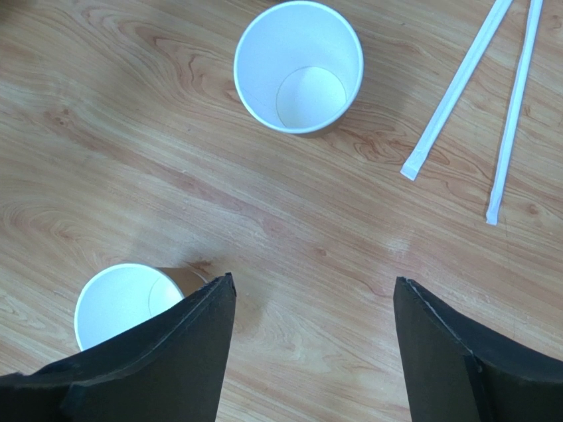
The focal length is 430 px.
To line up with the paper cup near (297,55), the gripper must shift left.
The paper cup near (297,55) sits 0.345 meters from the camera.
